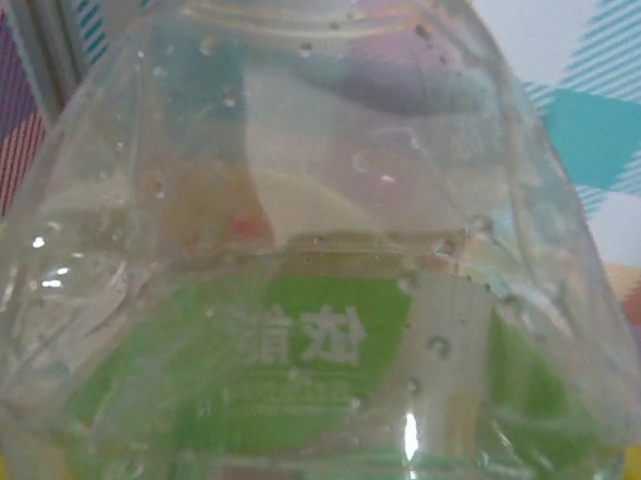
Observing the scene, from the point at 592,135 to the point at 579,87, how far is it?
0.05 metres

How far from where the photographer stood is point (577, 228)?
0.47 meters

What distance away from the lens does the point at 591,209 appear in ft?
1.55

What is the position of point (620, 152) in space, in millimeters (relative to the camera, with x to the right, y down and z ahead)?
(258, -76, 425)

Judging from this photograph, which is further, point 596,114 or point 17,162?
point 17,162

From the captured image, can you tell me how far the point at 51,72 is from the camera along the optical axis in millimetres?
440

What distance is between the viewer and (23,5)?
1.281ft

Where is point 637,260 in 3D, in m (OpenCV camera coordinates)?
(0.326, 0.021, 0.507)

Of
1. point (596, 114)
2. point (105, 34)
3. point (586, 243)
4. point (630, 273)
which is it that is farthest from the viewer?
point (630, 273)

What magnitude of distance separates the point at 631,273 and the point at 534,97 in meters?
0.24

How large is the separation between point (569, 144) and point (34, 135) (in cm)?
48.4

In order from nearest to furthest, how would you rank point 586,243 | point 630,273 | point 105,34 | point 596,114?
point 596,114, point 105,34, point 586,243, point 630,273

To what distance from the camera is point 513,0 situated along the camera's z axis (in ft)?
1.17

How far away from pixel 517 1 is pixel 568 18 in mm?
39

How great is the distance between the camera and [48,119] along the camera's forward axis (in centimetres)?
46.9

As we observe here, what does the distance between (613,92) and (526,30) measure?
9.0 centimetres

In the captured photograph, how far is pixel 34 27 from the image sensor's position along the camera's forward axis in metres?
0.41

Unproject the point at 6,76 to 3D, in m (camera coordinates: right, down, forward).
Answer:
(-0.260, -0.136, 0.404)

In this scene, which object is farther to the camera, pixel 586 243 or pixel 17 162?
pixel 586 243

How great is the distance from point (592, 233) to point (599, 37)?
203 mm

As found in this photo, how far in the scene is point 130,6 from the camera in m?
0.41

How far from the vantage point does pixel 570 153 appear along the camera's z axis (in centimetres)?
43.5
